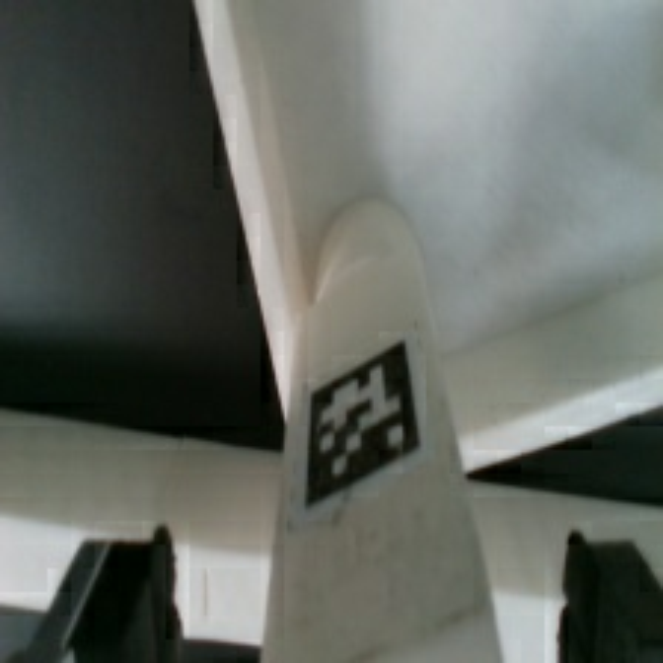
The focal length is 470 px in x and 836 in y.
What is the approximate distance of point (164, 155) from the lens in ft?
0.451

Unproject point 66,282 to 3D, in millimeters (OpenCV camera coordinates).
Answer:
(-85, -8, 148)

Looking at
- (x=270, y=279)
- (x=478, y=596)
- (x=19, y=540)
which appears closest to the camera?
(x=478, y=596)

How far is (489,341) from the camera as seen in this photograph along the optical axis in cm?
15.1

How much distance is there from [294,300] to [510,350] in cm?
7.0

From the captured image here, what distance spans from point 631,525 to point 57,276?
7.63 inches

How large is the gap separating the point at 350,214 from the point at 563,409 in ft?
0.228

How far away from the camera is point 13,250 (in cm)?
14.5

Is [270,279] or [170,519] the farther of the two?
[170,519]

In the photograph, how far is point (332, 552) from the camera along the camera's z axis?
7.5cm

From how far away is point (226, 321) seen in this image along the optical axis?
15.1cm

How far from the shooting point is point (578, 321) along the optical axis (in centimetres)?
14.7

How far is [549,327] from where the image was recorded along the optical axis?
148 millimetres

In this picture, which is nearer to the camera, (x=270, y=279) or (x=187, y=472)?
(x=270, y=279)

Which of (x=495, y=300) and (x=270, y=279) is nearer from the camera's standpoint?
(x=270, y=279)

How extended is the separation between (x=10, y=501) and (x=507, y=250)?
6.14 inches

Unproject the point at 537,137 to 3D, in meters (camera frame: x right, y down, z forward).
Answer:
(0.057, -0.030, 0.134)

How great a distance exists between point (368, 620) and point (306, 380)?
0.141 feet

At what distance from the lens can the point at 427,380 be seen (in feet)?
0.288

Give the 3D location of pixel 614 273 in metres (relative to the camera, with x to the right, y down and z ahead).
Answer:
(0.086, -0.009, 0.145)

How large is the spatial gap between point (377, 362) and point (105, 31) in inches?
3.68

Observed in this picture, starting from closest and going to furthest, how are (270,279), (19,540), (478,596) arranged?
(478,596) → (270,279) → (19,540)

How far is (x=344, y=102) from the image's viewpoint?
132 mm
